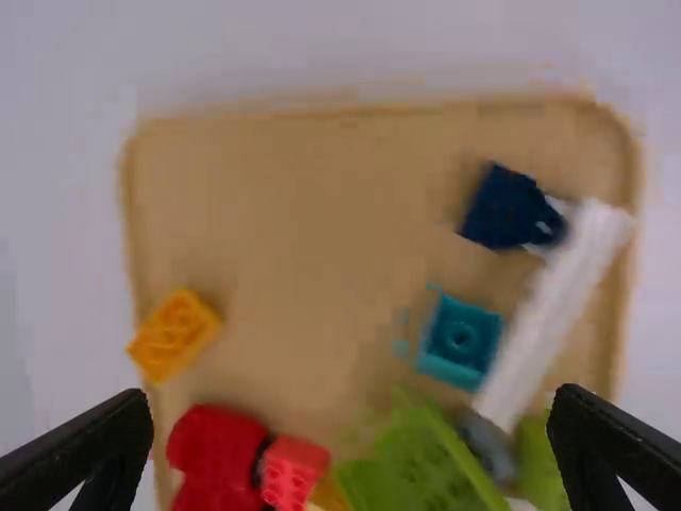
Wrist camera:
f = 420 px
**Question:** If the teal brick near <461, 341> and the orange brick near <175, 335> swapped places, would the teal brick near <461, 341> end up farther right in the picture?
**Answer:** No.

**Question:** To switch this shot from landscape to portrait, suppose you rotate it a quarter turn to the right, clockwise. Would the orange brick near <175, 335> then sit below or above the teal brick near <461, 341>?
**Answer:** Above.

